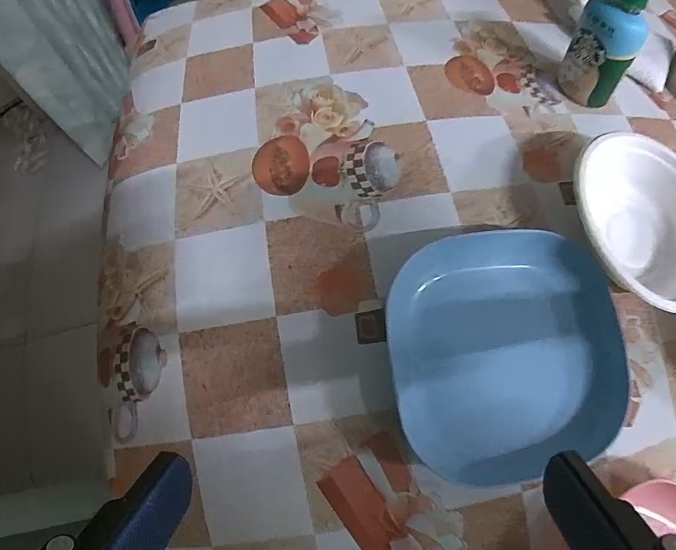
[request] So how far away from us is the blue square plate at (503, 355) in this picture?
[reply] Roughly 0.226 m
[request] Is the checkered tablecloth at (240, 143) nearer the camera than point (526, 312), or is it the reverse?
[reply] Point (526, 312)
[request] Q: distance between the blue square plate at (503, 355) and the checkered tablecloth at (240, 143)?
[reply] Roughly 0.231 m
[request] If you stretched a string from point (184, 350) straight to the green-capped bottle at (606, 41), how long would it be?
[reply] Roughly 0.358 m
